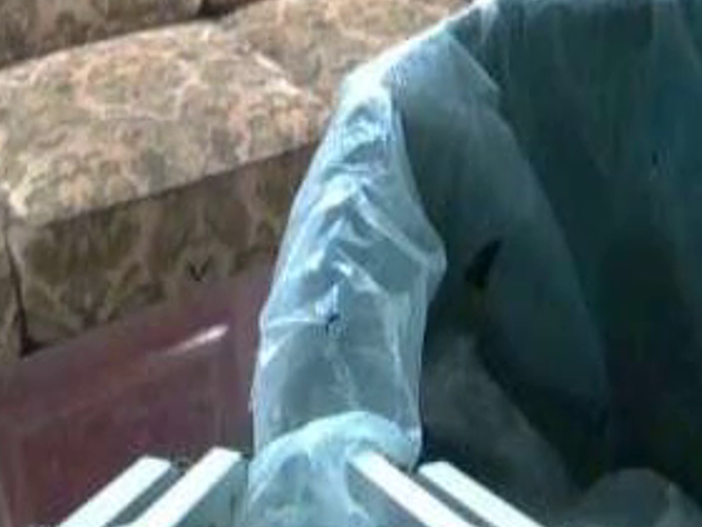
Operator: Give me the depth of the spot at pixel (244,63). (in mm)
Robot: ~1543 mm
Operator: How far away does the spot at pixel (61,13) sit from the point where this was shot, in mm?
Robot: ~1635 mm
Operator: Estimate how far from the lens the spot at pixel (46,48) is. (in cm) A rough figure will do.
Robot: ~163 cm
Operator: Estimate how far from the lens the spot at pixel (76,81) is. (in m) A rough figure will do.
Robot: ~1.49 m
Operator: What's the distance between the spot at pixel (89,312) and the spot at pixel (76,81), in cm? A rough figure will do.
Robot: ~42 cm
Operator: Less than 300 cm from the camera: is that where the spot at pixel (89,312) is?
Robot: yes
